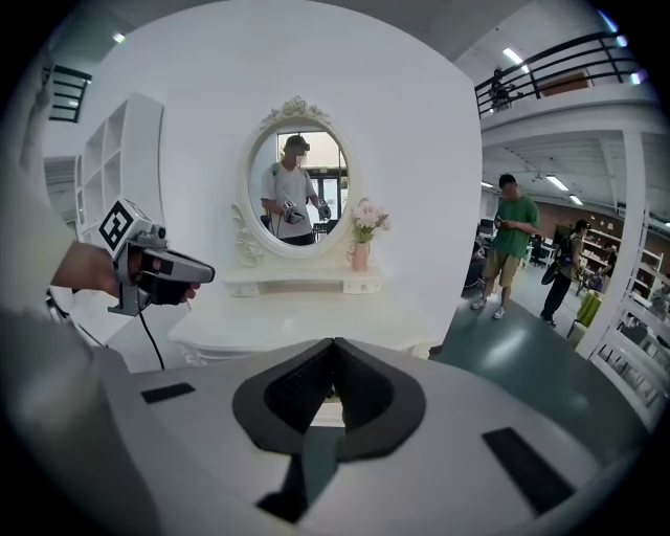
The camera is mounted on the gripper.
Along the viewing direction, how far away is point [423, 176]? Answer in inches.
~25.1 inches
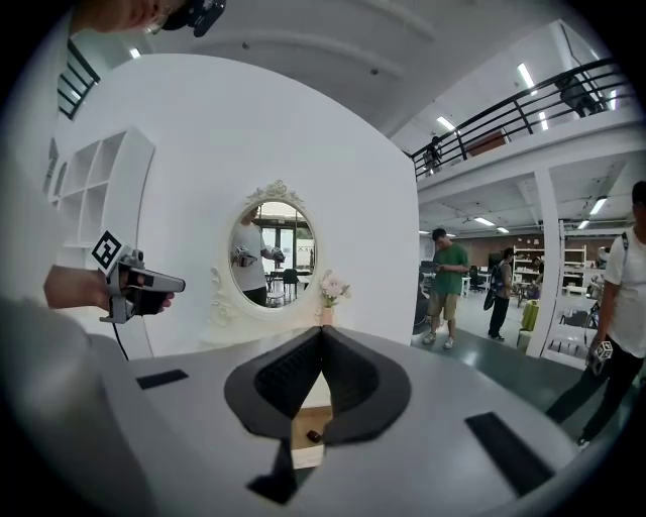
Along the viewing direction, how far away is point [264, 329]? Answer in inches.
~28.5 inches
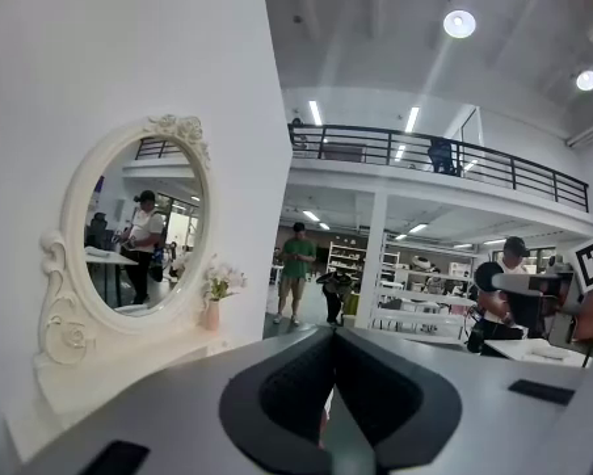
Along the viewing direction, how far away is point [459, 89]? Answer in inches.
~101.2 inches
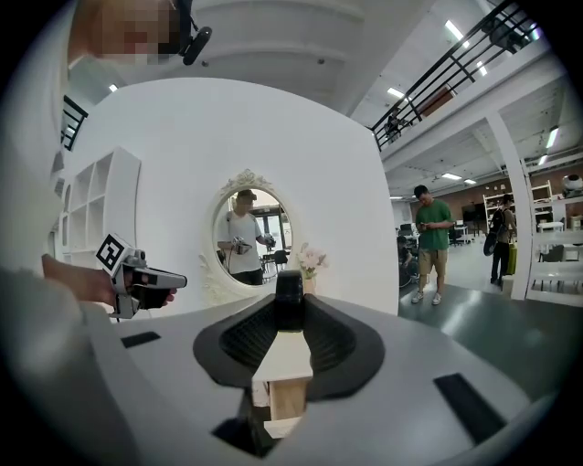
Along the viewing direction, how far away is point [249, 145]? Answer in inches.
~29.3 inches
